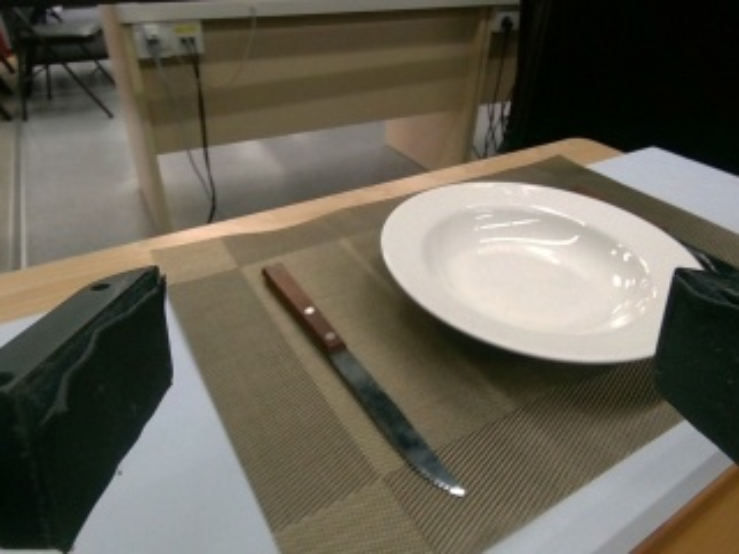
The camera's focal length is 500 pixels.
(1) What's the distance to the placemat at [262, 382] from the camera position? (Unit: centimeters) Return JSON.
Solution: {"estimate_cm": 28.6}
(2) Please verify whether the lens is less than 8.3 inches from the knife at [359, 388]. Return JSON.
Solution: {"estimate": false}
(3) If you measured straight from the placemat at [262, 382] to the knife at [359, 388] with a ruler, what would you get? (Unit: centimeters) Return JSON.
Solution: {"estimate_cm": 5.6}
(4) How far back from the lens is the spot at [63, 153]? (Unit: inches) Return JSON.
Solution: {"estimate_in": 90.8}
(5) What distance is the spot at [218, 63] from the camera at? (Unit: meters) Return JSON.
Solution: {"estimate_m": 1.400}
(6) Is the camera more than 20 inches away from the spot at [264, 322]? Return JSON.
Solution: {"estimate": false}
